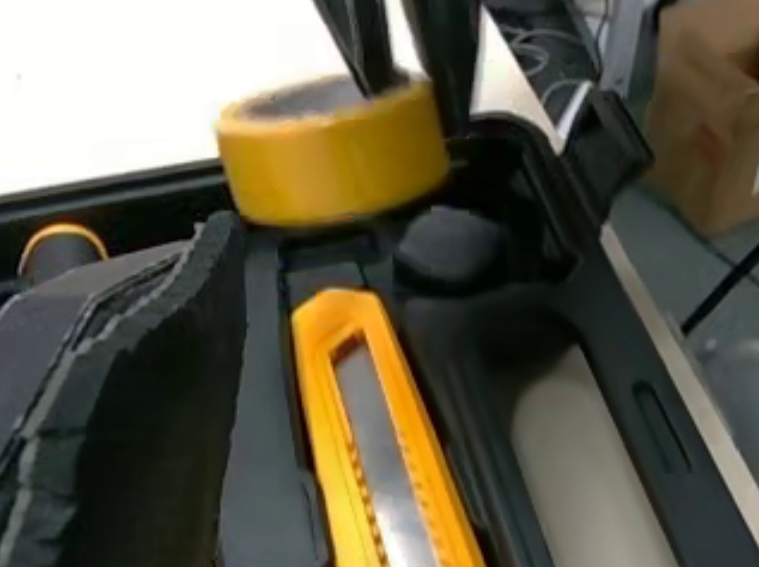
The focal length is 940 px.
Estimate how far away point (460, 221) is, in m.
0.260
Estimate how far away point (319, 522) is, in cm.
19.9
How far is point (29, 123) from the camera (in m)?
0.350
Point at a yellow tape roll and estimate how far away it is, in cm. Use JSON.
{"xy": [312, 151], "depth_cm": 19.5}
